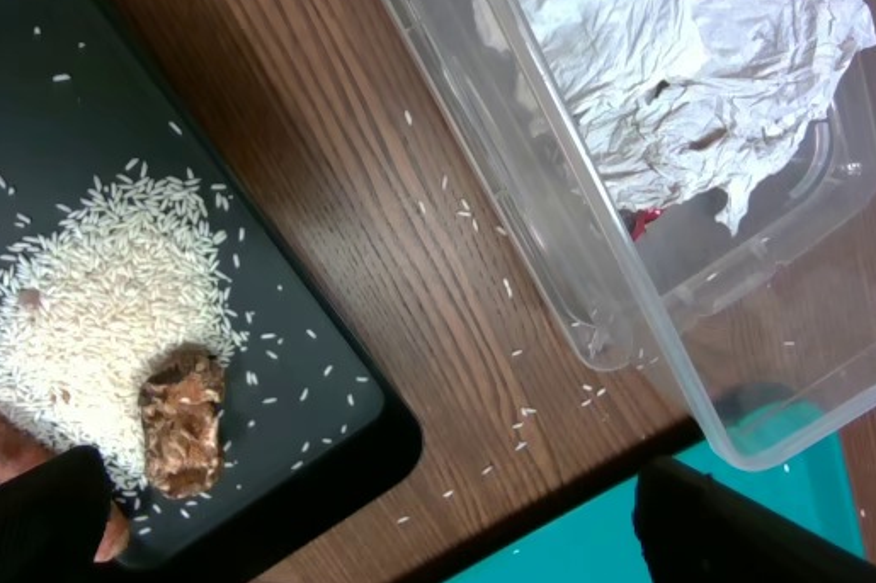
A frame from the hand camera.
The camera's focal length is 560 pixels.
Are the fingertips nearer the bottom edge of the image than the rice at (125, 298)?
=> Yes.
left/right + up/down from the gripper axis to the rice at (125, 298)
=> Left 0.109 meters, then down 0.040 meters.
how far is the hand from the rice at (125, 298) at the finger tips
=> Roughly 0.183 meters.
